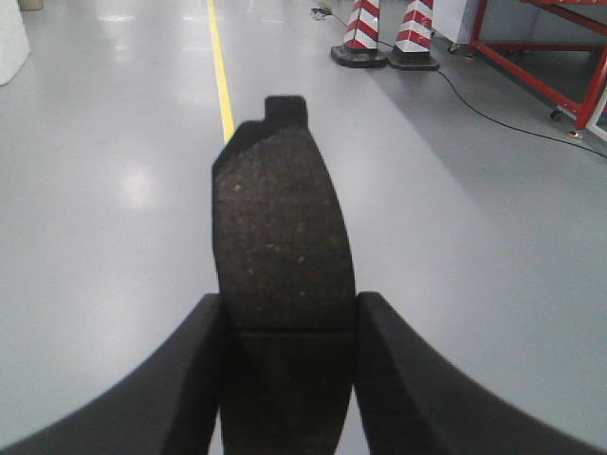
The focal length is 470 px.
Between the spot at <203, 110> and the spot at <111, 275>, the one that comes first in depth is the spot at <111, 275>.
Between the spot at <16, 77> and the spot at <354, 144>, the one that comes first in depth is the spot at <354, 144>.
The depth at the spot at <449, 135> is 254 centimeters.
Measured in 3D, the distance from the spot at <371, 158> to the spot at <354, 144> is 15 centimeters.
Seen from the camera, the spot at <426, 138> lies at a depth of 248 centimeters.
The distance between the lens and the spot at <371, 158> is 225 centimeters.
